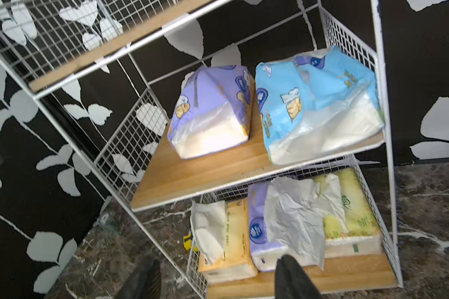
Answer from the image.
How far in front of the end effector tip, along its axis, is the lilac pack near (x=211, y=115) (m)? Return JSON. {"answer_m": 0.189}
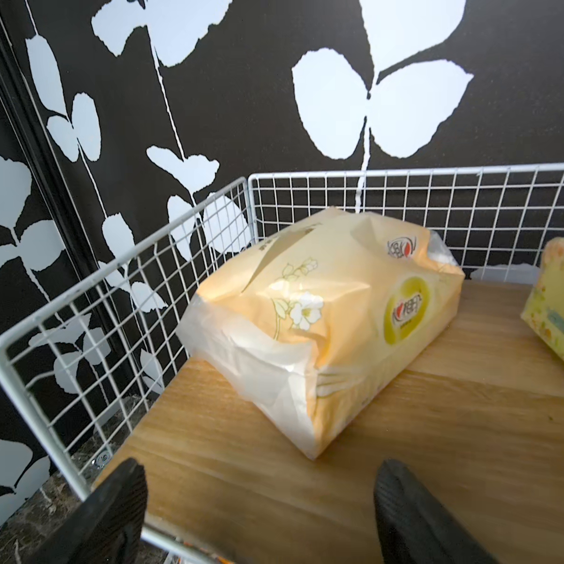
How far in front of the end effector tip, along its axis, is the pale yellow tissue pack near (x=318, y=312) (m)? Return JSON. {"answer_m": 0.039}
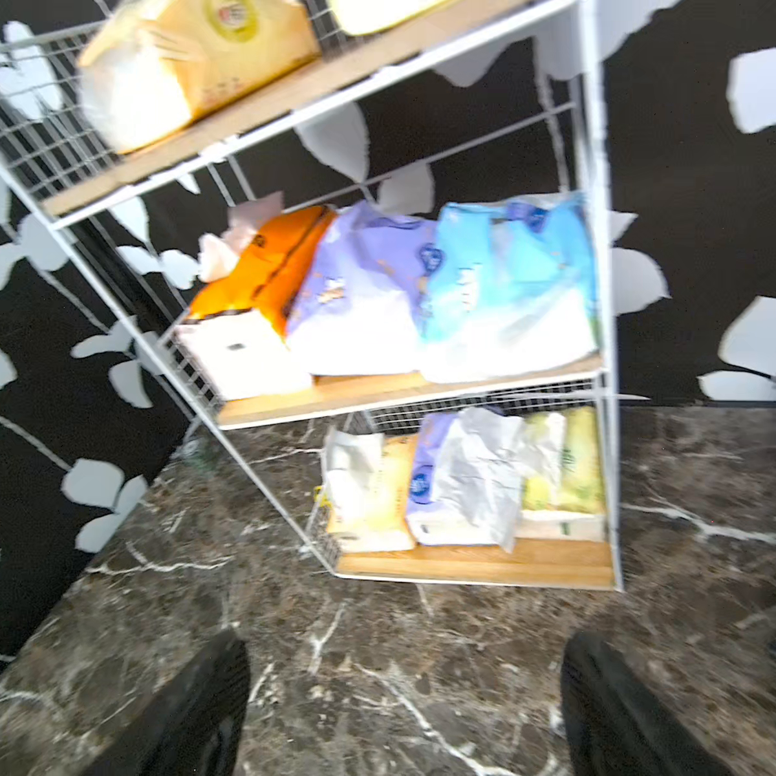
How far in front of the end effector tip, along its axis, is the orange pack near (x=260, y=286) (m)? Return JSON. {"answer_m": 0.252}
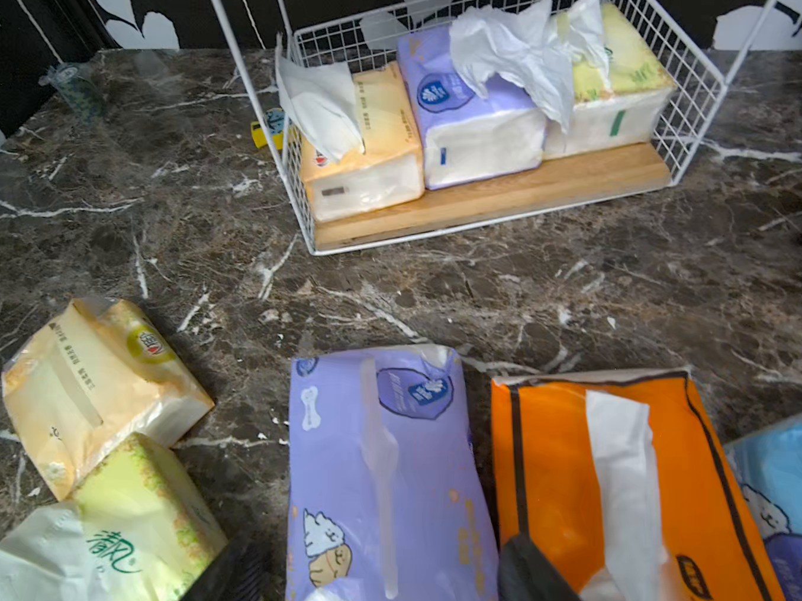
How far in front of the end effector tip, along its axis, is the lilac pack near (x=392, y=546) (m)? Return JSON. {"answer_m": 0.053}
